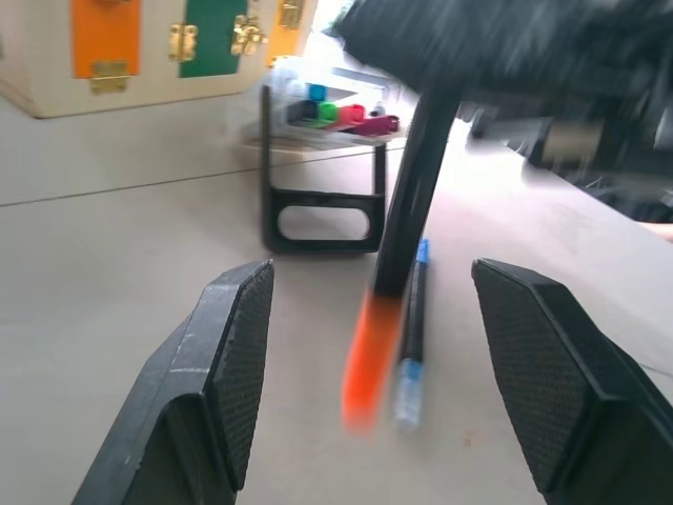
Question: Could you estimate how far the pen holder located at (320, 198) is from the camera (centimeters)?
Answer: approximately 24.8 centimeters

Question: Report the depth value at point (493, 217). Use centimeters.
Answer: approximately 36.4 centimeters

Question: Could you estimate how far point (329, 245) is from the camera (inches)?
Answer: approximately 9.8 inches

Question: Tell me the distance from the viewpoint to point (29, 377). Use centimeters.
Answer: approximately 13.9 centimeters

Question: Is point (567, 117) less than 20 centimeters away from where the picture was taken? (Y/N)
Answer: Y

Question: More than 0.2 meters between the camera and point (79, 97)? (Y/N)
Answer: Y

